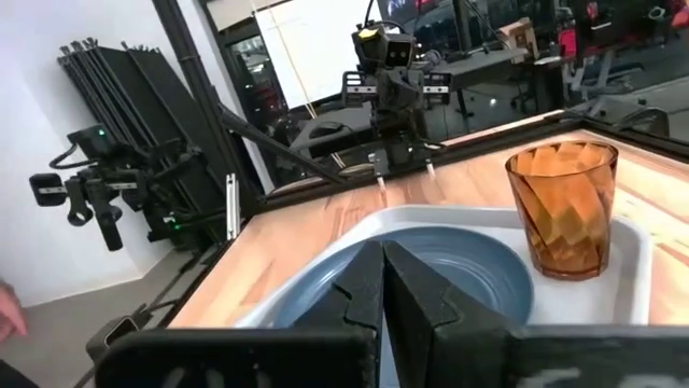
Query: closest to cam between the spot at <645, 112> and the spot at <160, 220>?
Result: the spot at <645, 112>
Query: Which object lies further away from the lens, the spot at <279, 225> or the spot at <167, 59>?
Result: the spot at <167, 59>
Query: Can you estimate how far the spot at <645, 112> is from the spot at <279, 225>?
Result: 680mm
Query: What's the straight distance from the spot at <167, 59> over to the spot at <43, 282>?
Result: 2186mm
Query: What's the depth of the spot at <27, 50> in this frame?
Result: 2336mm
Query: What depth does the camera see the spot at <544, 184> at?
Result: 296mm
